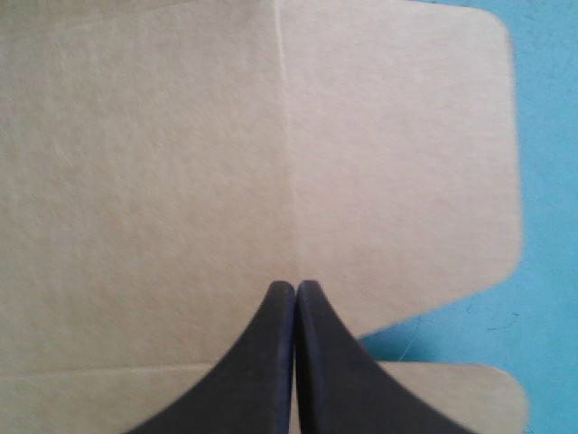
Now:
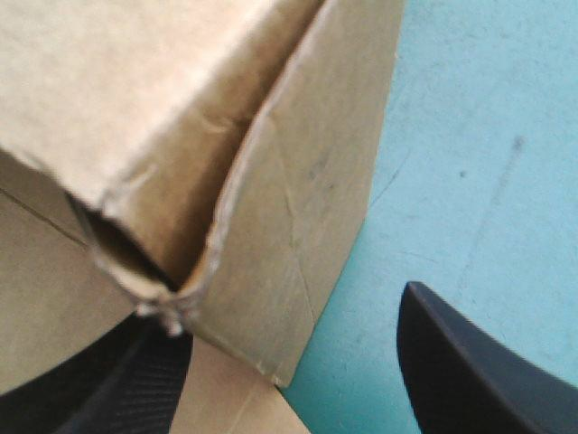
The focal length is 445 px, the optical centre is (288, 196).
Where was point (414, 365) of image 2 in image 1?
on the gripper
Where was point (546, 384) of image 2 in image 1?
on the gripper
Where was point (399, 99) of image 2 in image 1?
out of view
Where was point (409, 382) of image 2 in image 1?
on the gripper
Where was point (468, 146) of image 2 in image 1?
out of view
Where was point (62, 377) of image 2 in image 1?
on the gripper
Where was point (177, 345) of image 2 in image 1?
on the gripper
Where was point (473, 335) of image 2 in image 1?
on the gripper
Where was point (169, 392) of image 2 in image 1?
on the gripper
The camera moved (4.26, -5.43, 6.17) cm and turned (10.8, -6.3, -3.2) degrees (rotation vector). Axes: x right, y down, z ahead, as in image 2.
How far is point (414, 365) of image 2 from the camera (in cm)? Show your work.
Match in image 1: it moves with the camera, so can't triangulate
Depth ≈ 10.8 cm
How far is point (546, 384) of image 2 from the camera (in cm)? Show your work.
Match in image 1: it moves with the camera, so can't triangulate
Depth ≈ 7.3 cm
